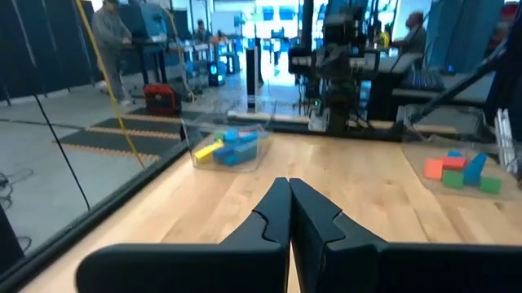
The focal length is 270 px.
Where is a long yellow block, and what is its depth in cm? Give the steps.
Pixel: (204, 154)
Opposite edges: (196, 160), (224, 144)
Apparent span = sqrt((224 - 196)**2 + (160 - 144)**2) = 32 px
Actual span ~ 7.2 cm
Depth = focal length * actual span / apparent span = 270 * 7.2 / 32 = 60.8 cm
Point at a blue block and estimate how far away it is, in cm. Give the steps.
Pixel: (471, 172)
Opposite edges: (468, 185), (477, 154)
Apparent span = sqrt((477 - 468)**2 + (185 - 154)**2) = 32 px
Actual span ~ 5.9 cm
Depth = focal length * actual span / apparent span = 270 * 5.9 / 32 = 49.8 cm
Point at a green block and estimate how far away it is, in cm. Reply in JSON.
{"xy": [452, 176], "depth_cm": 48.8}
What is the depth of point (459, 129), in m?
0.700
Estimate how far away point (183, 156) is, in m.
0.635
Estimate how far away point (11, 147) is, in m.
2.866
